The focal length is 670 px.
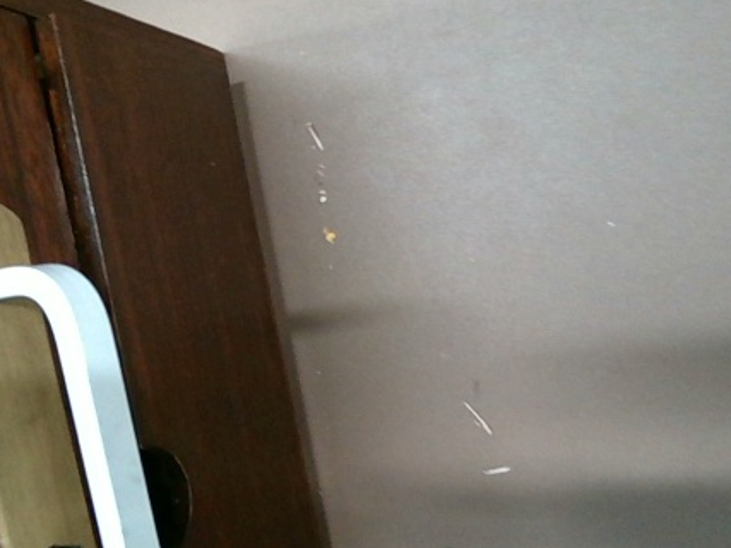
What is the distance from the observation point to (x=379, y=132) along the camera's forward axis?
0.929ft

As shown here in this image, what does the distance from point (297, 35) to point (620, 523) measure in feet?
0.796

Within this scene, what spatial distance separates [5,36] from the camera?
188 mm

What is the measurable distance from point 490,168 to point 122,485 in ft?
0.593

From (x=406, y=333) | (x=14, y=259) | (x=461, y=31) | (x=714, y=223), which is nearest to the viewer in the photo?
(x=14, y=259)

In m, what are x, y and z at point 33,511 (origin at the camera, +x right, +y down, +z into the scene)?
(-0.085, 0.061, 0.161)

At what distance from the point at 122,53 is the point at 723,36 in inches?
8.10

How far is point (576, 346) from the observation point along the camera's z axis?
263 millimetres

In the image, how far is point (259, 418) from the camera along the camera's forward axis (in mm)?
277

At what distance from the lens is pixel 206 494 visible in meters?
0.232

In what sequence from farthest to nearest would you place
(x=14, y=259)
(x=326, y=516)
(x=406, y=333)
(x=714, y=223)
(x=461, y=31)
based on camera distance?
(x=326, y=516)
(x=406, y=333)
(x=461, y=31)
(x=714, y=223)
(x=14, y=259)

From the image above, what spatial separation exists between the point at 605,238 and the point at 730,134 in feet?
0.172

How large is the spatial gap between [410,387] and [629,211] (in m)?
0.113

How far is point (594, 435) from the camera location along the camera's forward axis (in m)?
0.264

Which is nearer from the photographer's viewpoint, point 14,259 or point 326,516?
point 14,259

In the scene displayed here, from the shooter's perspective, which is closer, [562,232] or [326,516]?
[562,232]

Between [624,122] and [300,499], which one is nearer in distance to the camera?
[624,122]

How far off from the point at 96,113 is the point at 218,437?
0.123 m

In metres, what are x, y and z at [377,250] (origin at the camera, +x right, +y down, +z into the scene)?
(0.005, -0.010, 0.289)

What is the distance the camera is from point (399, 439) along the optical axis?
0.966 feet

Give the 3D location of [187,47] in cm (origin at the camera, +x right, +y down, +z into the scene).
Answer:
(-7.4, -9.4, 27.6)

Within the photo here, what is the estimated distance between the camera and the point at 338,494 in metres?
0.309

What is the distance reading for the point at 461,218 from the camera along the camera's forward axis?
274 millimetres
